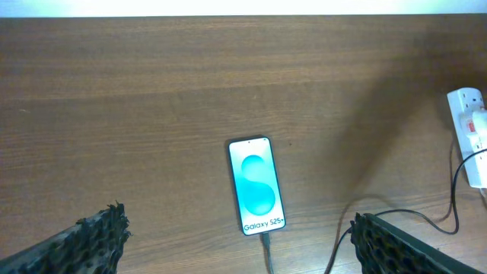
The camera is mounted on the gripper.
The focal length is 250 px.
Query: If the camera photo were rotated 180 degrees, which side of the white adapter would the phone appear on: left or right?
a: right
b: left
Result: a
Query: For the white adapter to have a larger x coordinate than the phone, which way must the x-axis increase across the image: right or left?
a: right
b: left
Result: a
